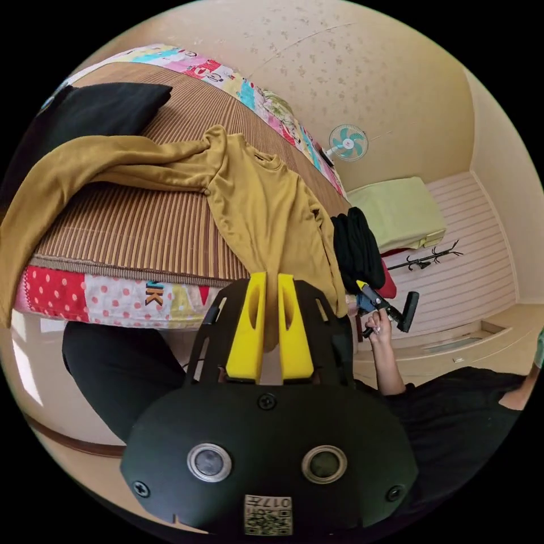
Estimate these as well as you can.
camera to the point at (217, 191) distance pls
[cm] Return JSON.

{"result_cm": 28.4}

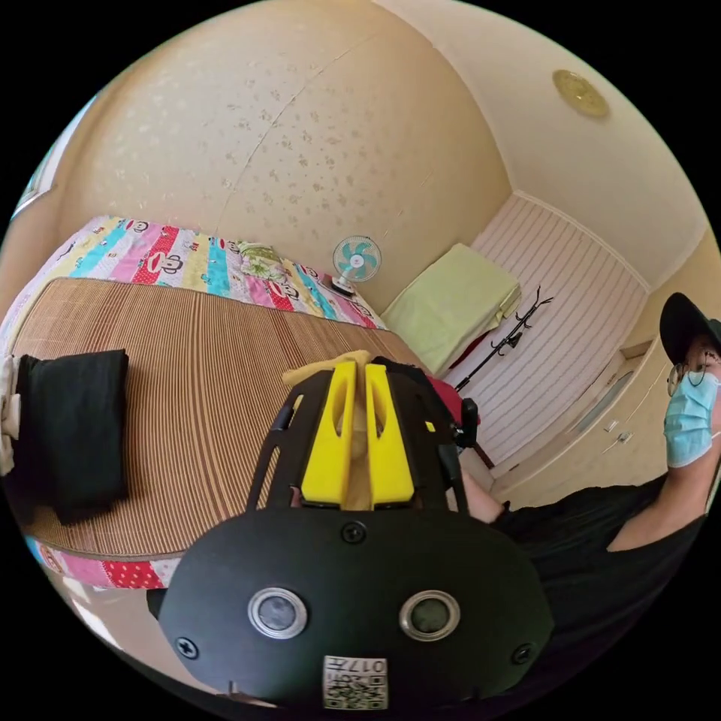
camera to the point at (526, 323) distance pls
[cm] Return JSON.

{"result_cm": 203.8}

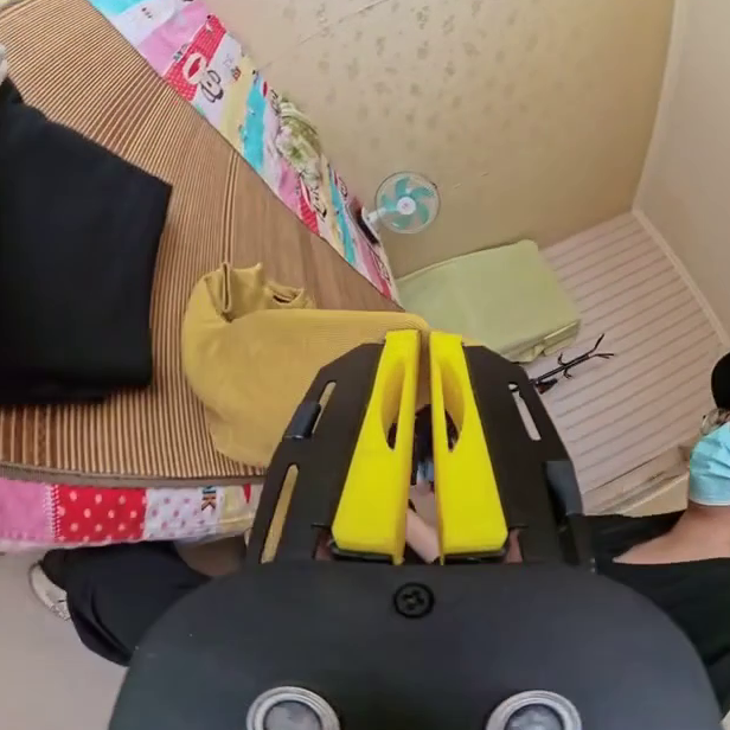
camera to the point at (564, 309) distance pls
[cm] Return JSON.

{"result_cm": 251.6}

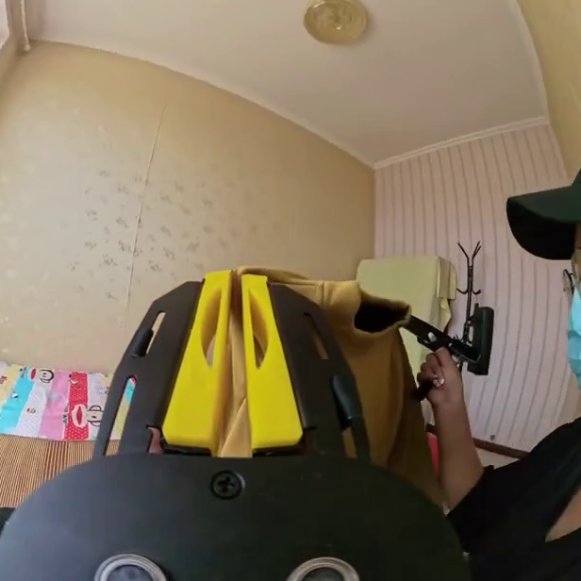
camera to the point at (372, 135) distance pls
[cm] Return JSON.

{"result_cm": 263.2}

